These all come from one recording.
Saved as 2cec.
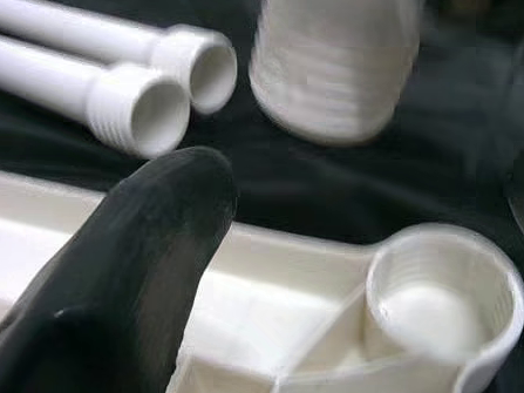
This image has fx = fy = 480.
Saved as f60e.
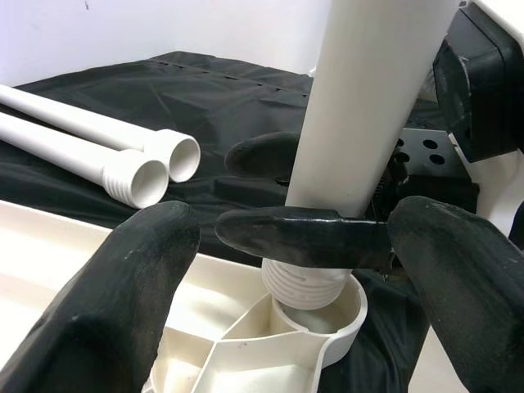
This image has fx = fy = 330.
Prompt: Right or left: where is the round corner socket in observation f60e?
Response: left

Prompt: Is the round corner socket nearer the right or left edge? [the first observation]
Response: left

